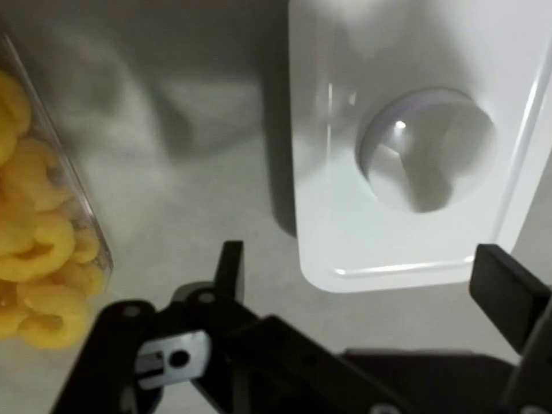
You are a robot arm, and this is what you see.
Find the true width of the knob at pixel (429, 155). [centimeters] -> 5.0 centimeters
